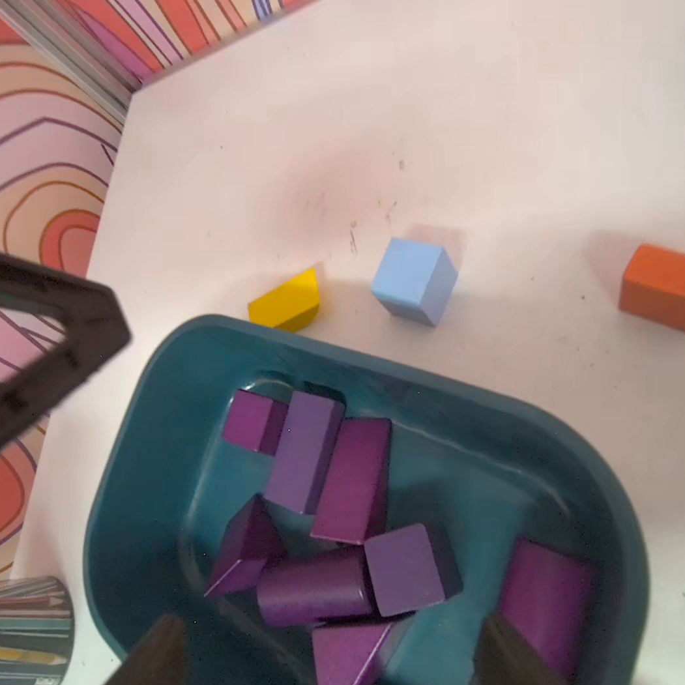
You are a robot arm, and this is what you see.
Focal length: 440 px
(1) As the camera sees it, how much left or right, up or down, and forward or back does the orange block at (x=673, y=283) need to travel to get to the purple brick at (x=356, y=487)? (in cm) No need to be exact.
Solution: left: 12 centimetres / down: 8 centimetres / forward: 6 centimetres
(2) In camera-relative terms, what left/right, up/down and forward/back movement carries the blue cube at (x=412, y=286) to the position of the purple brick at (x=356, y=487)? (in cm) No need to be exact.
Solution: left: 3 centimetres / down: 9 centimetres / back: 0 centimetres
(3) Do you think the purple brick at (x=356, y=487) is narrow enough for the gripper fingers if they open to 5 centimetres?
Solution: yes
